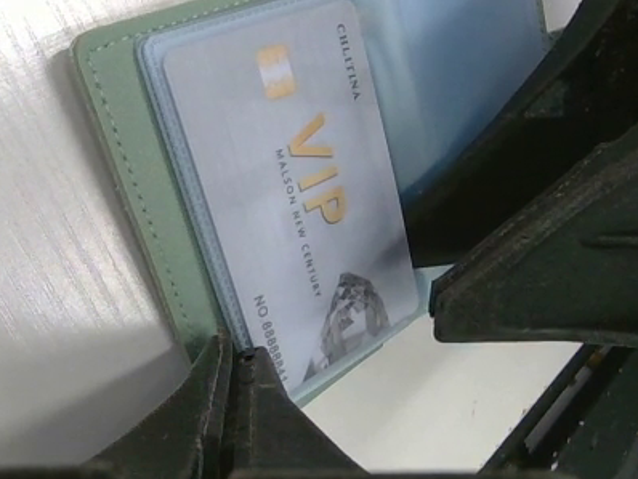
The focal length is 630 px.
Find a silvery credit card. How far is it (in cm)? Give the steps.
Location: (273, 95)
Opposite edges: (254, 22), (347, 354)
Span in pixels = √((347 − 254)² + (354 − 22)²) = 345 px
Actual span ≈ 8.5 cm
Distance from the camera = focal length × actual span ÷ span in pixels = 630 × 8.5 ÷ 345 = 15.5 cm
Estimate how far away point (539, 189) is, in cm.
17.3
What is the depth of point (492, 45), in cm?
19.0
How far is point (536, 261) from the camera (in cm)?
13.1
